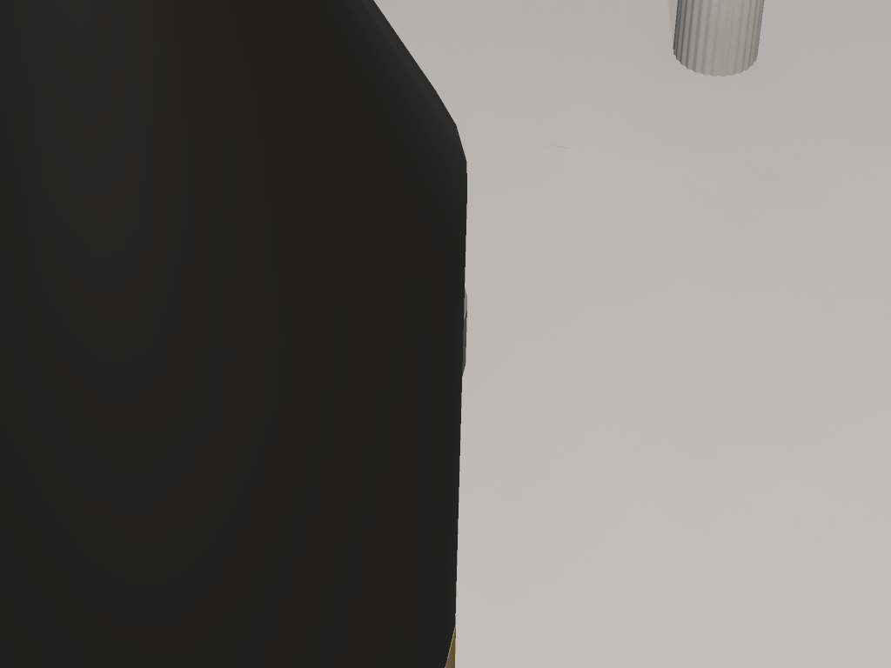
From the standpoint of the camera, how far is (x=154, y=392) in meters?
0.258

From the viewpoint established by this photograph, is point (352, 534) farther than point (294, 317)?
Yes

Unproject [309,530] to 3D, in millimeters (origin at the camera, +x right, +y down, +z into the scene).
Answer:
(-16, 23, 280)

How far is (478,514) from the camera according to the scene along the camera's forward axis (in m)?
0.569

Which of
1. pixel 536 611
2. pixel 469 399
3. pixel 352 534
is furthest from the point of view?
pixel 469 399

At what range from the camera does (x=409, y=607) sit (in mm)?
309

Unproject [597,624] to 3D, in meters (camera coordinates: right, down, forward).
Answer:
(0.035, 0.066, 0.544)

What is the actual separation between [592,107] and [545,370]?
11.4 cm

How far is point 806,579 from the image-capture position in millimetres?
556

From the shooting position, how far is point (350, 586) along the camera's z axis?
29.3 cm

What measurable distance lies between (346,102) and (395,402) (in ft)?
0.121

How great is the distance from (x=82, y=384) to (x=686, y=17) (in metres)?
0.463

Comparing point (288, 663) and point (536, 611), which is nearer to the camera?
point (288, 663)

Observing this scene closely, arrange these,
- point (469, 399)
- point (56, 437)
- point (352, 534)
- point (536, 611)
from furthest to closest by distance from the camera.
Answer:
1. point (469, 399)
2. point (536, 611)
3. point (352, 534)
4. point (56, 437)

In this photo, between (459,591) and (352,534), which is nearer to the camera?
(352,534)

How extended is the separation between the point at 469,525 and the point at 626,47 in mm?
203

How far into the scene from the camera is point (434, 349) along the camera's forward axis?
11.23 inches

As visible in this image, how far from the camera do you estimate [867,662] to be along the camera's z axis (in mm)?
537

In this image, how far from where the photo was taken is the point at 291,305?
0.262 m

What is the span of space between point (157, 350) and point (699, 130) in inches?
17.43

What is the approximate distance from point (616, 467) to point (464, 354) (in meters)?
0.050

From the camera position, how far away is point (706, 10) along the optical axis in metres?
0.689

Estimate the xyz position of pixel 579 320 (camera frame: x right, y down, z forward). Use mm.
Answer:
(35, -4, 622)
